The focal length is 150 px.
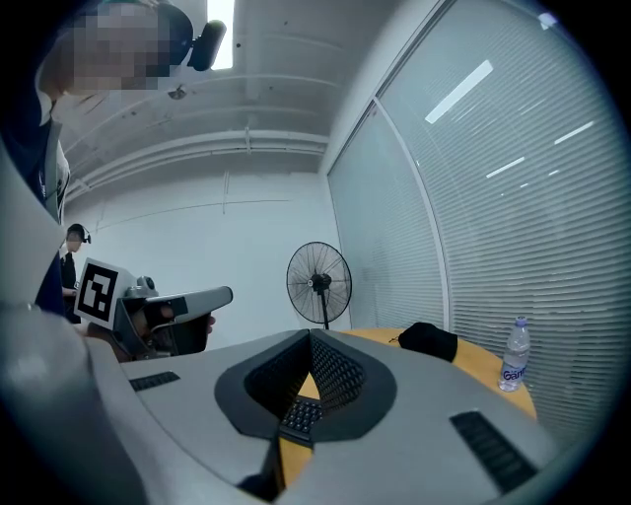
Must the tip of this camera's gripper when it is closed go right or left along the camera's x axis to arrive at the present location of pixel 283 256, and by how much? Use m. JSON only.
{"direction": "left", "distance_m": 0.360}

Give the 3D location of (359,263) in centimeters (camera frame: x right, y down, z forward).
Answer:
(40.9, 9.8, 136.9)

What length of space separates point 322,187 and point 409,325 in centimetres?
182.3

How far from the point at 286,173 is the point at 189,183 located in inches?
51.57

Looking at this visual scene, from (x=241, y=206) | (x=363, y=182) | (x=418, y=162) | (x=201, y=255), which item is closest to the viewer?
(x=418, y=162)

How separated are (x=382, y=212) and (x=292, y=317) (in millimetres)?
1356

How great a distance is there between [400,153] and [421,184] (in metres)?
0.275

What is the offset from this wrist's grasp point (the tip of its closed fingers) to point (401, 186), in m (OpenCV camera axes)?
(0.550, -0.475, 0.717)

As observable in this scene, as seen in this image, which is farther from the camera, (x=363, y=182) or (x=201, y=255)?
(x=201, y=255)

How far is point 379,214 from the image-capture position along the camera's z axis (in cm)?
106.5

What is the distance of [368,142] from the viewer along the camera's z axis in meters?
1.023

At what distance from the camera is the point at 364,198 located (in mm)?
1206

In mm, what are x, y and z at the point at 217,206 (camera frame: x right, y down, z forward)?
(-1181, -562, 1558)

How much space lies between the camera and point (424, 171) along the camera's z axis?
652 millimetres

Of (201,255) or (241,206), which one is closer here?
(201,255)

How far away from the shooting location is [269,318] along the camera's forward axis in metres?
1.503

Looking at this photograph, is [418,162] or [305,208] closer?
[418,162]

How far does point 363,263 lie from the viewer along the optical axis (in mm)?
1316

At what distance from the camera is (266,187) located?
5.847ft

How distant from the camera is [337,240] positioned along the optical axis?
1.709m

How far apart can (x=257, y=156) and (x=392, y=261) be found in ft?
7.117

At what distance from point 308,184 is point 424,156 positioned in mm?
1543

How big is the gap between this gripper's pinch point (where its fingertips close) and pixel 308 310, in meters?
1.318

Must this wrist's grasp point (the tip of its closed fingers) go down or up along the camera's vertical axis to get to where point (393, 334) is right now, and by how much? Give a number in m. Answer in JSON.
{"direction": "down", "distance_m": 0.367}

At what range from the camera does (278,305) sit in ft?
5.087

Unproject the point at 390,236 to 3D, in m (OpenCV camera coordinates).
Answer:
(0.524, -0.120, 0.974)

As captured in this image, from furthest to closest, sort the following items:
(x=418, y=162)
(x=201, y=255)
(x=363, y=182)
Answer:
1. (x=201, y=255)
2. (x=363, y=182)
3. (x=418, y=162)
